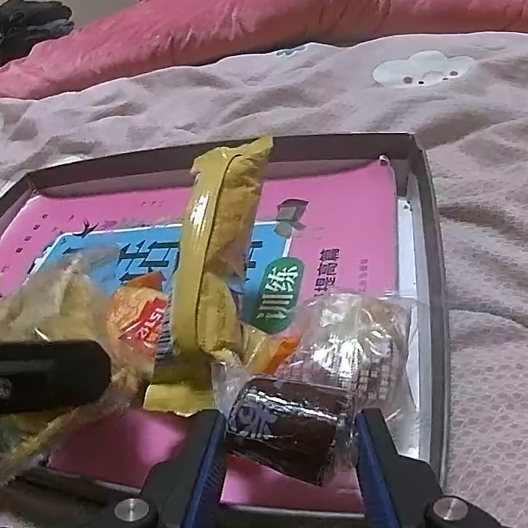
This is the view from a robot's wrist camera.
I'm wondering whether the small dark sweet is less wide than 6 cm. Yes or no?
yes
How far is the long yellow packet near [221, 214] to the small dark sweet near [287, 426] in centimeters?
8.0
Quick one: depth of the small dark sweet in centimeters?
10.8
